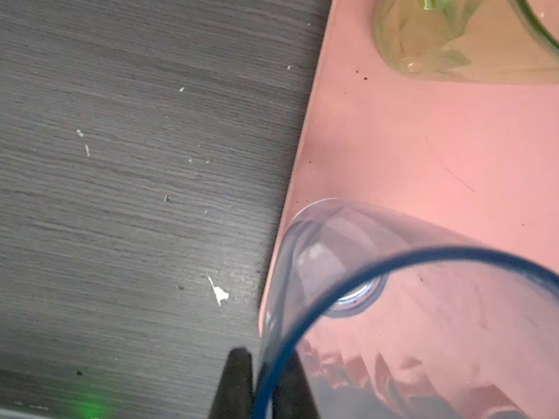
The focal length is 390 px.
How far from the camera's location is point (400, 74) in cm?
23.8

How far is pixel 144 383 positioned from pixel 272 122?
0.609 feet

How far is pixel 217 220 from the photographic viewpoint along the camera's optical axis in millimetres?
252

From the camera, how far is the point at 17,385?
0.867 ft

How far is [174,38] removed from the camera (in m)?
0.223

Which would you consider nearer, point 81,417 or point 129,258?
point 129,258

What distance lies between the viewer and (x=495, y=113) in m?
0.251

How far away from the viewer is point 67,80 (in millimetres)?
223

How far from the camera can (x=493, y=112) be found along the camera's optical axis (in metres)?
0.250

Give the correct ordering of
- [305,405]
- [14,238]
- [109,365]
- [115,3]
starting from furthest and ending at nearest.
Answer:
1. [109,365]
2. [14,238]
3. [115,3]
4. [305,405]

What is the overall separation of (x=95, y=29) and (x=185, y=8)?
2.23 inches

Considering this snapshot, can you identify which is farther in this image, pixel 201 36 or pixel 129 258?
pixel 129 258

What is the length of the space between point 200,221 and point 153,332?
0.256ft

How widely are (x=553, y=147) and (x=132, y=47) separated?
0.278m

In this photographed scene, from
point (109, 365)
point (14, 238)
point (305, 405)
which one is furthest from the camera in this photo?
point (109, 365)

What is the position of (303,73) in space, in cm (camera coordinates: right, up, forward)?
(1.5, 8.2, 23.6)

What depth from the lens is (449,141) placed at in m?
0.252

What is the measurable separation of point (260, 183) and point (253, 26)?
9.3 cm

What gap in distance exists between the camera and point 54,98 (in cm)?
22.5

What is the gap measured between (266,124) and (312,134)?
1.16 inches

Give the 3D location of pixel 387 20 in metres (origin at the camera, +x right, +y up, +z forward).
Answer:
(0.059, 0.098, 0.204)

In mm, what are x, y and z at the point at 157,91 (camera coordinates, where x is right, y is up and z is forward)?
(-76, 70, 230)

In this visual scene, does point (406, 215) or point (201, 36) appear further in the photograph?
point (406, 215)
